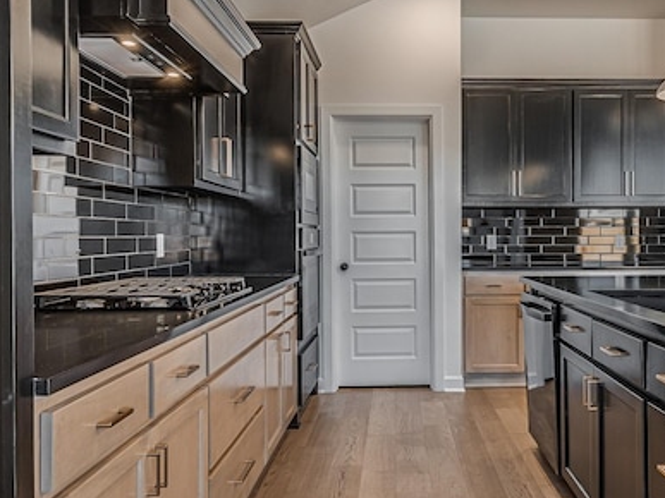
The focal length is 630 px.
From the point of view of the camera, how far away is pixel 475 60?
506 centimetres

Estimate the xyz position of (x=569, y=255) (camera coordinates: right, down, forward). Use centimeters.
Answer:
(196, 5, 506)

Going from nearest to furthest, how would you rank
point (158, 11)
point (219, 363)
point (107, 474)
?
point (107, 474)
point (158, 11)
point (219, 363)

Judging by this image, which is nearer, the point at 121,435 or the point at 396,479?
the point at 121,435

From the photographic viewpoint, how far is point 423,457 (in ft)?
10.3

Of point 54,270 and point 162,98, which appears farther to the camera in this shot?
point 162,98

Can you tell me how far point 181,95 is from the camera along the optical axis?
270 centimetres

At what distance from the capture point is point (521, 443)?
3.32 metres

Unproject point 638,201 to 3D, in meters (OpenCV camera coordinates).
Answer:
(2.38, -0.37, 4.73)

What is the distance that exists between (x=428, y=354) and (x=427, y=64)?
6.97ft

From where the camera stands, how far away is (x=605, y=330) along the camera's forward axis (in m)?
2.02

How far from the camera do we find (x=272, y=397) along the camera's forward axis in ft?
9.59

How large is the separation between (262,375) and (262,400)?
0.11 meters

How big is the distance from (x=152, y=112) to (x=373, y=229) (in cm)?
229

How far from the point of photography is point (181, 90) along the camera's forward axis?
2.66 m

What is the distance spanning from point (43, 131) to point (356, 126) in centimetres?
337

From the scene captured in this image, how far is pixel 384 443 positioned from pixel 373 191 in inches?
77.4

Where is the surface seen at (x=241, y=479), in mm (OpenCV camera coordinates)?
(-328, 844, 2335)

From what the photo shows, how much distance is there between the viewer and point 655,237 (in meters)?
5.04

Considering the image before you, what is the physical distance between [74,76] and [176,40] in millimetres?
428

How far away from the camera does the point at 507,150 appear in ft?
15.5

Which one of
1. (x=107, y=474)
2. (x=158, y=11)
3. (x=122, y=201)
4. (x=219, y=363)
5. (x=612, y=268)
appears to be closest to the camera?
(x=107, y=474)

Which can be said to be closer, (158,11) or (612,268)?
(158,11)
